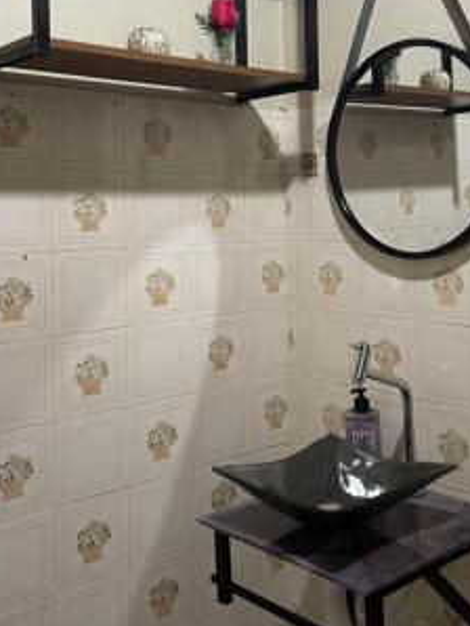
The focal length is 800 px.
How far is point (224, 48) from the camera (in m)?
1.667
